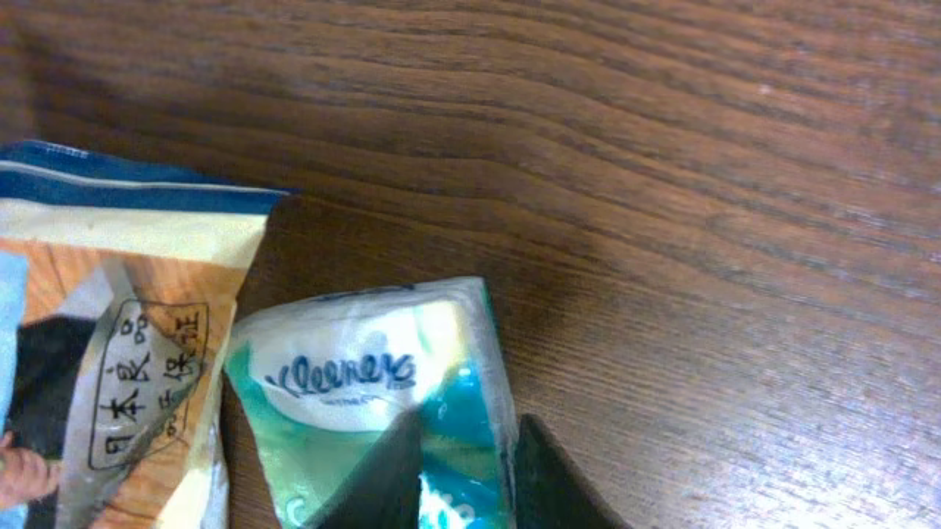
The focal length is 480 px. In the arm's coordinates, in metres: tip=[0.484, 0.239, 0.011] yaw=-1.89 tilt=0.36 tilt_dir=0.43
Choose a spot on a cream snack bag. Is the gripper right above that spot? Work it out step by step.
Cream snack bag: at (133, 235)
Spot straight below the gripper: (465, 437)
Gap right in the image ≈ -0.056 m
Gap up in the image ≈ 0.042 m
Image right, in the arm's axes = (cos(yaw), sin(yaw)) = (cos(-1.89), sin(-1.89)) = (-0.314, -0.949)
Image up, in the arm's axes = (-sin(yaw), cos(yaw)) = (0.949, -0.314)
Move = gap right × image right + gap up × image up = -0.056 × (-0.314, -0.949) + 0.042 × (0.949, -0.314) = (0.057, 0.040) m
Goal = tip + move = (0.484, 0.239) + (0.057, 0.040) = (0.541, 0.279) m
Distance to move = √(0.057² + 0.040²) = 0.070 m
Lined up (within 0.02 m)? 0.070 ≥ 0.02, so no
